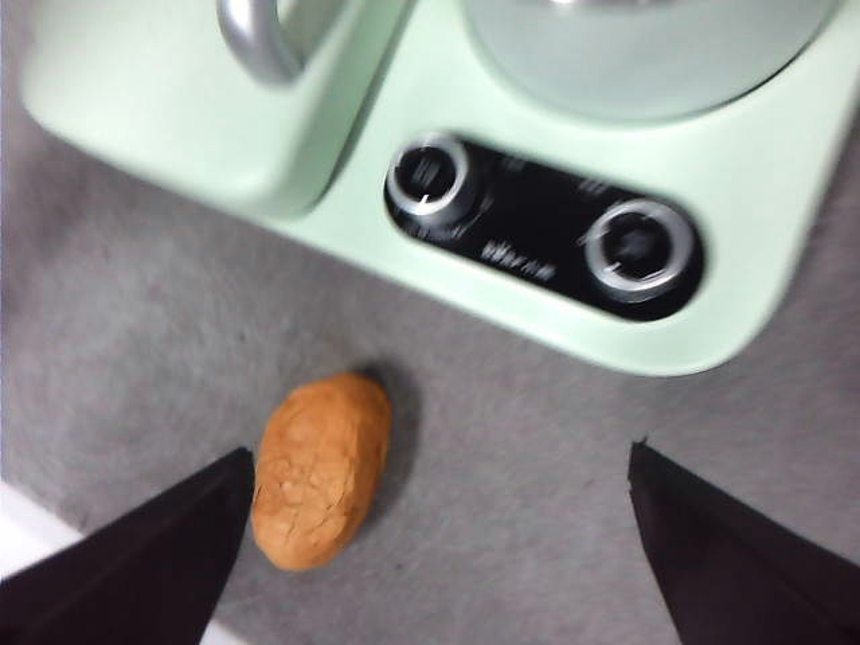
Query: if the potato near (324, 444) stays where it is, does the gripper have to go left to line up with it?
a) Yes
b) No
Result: a
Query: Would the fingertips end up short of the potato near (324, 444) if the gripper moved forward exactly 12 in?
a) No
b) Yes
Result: a
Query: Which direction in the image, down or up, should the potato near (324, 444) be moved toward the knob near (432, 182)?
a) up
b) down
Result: a
